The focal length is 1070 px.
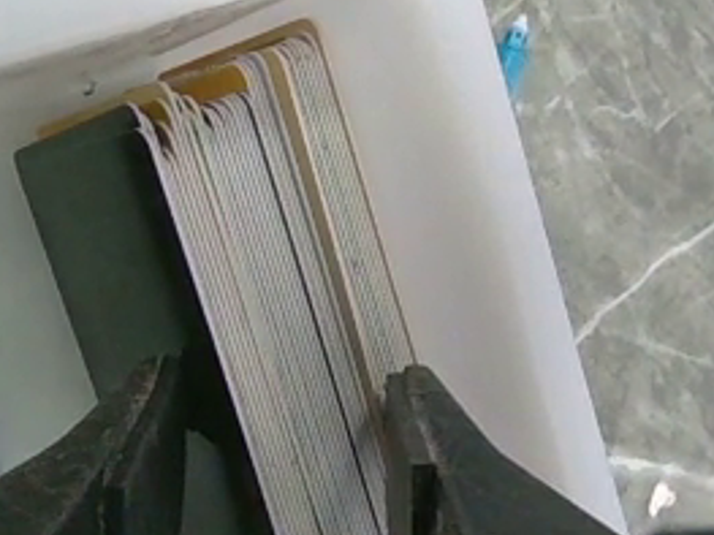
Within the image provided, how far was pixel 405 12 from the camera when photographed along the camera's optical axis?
139mm

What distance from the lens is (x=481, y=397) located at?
0.159 meters

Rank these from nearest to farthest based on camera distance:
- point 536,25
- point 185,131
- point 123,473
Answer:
1. point 123,473
2. point 185,131
3. point 536,25

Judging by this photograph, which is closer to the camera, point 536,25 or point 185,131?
point 185,131

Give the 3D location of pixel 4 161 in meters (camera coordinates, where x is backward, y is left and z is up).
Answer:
(-0.180, 0.060, 0.018)

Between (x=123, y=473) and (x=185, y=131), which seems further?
(x=185, y=131)

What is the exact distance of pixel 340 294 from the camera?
0.147 meters

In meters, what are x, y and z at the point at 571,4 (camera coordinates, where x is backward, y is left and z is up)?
(-0.258, -0.052, 0.064)

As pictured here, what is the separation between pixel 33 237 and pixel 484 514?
0.387ft

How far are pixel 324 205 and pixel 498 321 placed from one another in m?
0.031

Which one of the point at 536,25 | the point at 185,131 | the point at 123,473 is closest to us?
the point at 123,473

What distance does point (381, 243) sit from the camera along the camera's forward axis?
0.495 ft

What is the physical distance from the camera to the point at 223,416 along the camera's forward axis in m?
0.143

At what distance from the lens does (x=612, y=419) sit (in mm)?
260

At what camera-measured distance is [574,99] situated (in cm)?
25.7

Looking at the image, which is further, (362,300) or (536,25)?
(536,25)

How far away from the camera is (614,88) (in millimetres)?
265

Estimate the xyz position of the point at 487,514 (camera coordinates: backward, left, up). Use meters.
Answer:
(-0.090, -0.011, -0.021)

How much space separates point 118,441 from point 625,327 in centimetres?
17.7

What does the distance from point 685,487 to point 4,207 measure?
7.25 inches

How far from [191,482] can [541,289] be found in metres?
0.058

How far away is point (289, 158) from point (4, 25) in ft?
0.149

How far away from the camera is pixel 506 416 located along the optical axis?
0.523 ft
